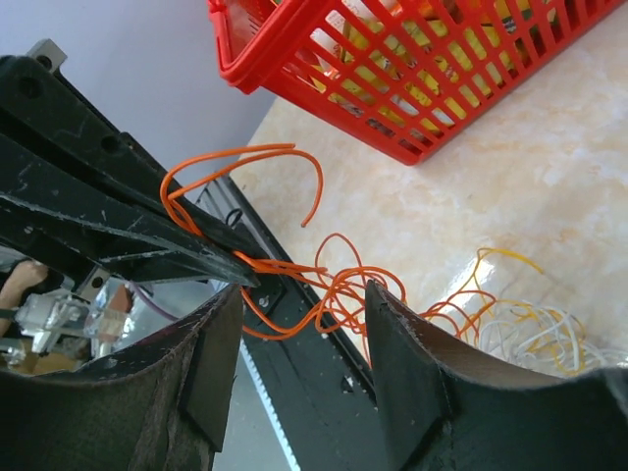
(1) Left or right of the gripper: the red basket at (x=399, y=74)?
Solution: right
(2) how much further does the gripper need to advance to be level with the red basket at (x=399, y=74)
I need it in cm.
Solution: 23.8
